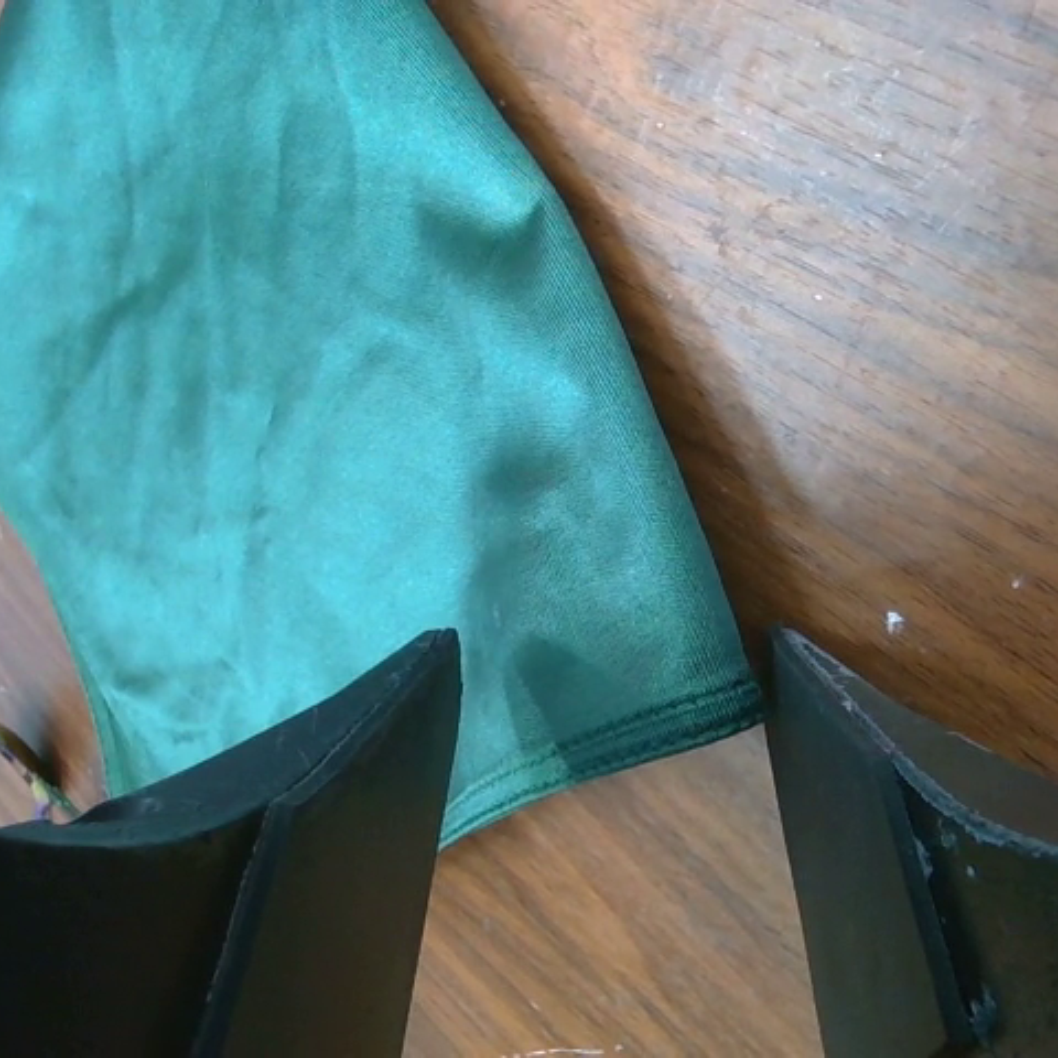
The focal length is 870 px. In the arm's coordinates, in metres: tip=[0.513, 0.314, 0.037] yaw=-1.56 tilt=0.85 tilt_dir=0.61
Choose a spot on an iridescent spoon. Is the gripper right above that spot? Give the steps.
Iridescent spoon: pixel (18, 754)
Going straight down, the gripper lands at: (633, 635)
Offset right in the image ≈ -0.289 m
Offset up in the image ≈ -0.102 m
Image right, in the arm's axes = (cos(yaw), sin(yaw)) = (cos(-1.56), sin(-1.56)) = (0.011, -1.000)
Image up, in the arm's axes = (-sin(yaw), cos(yaw)) = (1.000, 0.011)
Move = offset right × image right + offset up × image up = -0.289 × (0.011, -1.000) + (-0.102) × (1.000, 0.011) = (-0.105, 0.288) m
Target = tip + move = (0.513, 0.314) + (-0.105, 0.288) = (0.408, 0.602) m
Distance to move = √((-0.105)² + 0.288²) = 0.307 m
Lined up (within 0.02 m)? 0.307 ≥ 0.02, so no
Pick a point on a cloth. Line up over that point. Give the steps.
Cloth: pixel (254, 318)
Going straight down, the gripper lands at: (633, 635)
Offset right in the image ≈ -0.108 m
Offset up in the image ≈ 0.059 m
Image right, in the arm's axes = (cos(yaw), sin(yaw)) = (cos(-1.56), sin(-1.56)) = (0.011, -1.000)
Image up, in the arm's axes = (-sin(yaw), cos(yaw)) = (1.000, 0.011)
Move = offset right × image right + offset up × image up = -0.108 × (0.011, -1.000) + 0.059 × (1.000, 0.011) = (0.058, 0.109) m
Target = tip + move = (0.513, 0.314) + (0.058, 0.109) = (0.571, 0.423) m
Distance to move = √(0.058² + 0.109²) = 0.123 m
Lined up already (within 0.02 m)? 0.123 ≥ 0.02, so no
